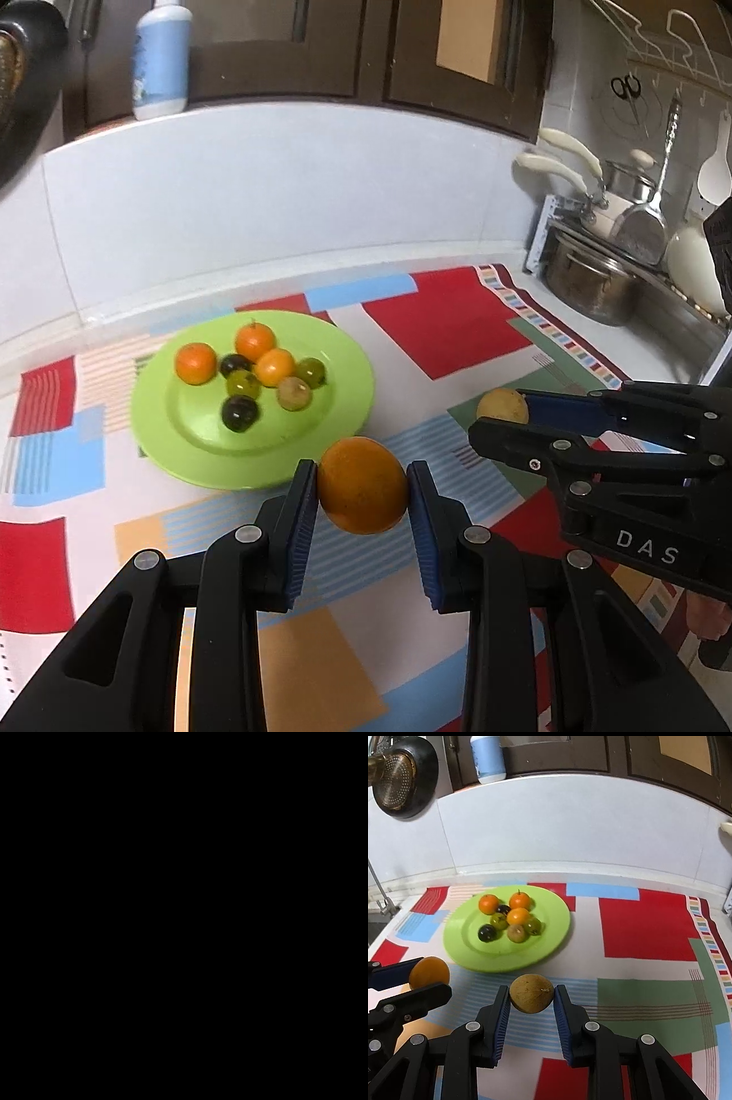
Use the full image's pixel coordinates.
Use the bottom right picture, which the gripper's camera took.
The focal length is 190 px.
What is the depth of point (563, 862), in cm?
37.0
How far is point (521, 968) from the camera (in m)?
0.26
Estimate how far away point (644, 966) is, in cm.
23.7
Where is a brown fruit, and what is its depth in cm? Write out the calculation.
Position in the image: (531, 998)
Edge pixels: (509, 994), (554, 994)
Span in the image = 554 − 509 = 45 px
True span ≈ 2.7 cm
Distance = focal length × true span / span in the image = 190 × 2.7 / 45 = 11.4 cm
